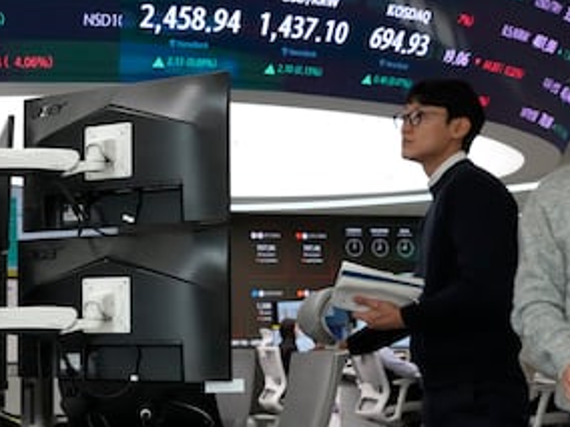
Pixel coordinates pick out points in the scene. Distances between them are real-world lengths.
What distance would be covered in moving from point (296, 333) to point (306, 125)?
2868mm

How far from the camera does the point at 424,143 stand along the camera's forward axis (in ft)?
7.61

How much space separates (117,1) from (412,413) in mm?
4369

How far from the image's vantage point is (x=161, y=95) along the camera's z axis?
72.6 inches

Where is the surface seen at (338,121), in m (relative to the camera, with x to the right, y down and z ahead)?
(0.36, -0.63, 6.56)

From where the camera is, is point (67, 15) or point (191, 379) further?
point (67, 15)

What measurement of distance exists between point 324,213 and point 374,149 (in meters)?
4.10

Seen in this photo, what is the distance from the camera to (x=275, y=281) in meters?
11.4

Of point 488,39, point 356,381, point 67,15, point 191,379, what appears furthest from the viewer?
point 356,381

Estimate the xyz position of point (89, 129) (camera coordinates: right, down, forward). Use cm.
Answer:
(-39, -17, 187)

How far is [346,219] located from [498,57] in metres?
5.98

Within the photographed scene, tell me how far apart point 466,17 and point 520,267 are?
4.34 metres

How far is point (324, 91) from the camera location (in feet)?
17.9

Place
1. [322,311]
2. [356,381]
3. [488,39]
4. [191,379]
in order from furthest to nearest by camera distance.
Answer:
[356,381] > [488,39] > [322,311] > [191,379]

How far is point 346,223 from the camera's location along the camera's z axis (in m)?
11.9

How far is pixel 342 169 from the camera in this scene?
846 cm

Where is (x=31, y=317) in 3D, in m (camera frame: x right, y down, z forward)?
(-0.46, 0.19, 1.68)

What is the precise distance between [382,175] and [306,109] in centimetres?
315

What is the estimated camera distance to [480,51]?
5.94m

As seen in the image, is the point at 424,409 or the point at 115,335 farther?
the point at 424,409

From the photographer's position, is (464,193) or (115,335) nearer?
(115,335)

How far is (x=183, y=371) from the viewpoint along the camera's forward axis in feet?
5.77

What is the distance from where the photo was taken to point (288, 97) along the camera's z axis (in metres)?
5.43
